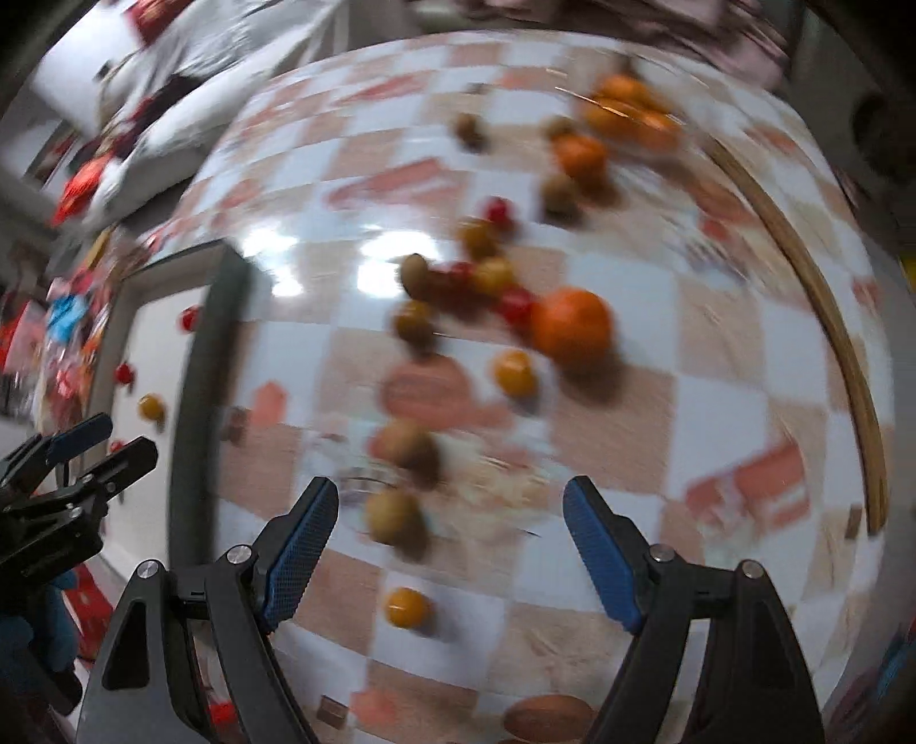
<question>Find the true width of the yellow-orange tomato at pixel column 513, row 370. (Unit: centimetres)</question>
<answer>1.8</answer>
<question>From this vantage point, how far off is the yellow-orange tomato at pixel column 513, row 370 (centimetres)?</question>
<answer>16.0</answer>
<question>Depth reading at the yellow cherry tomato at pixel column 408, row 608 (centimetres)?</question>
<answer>14.6</answer>
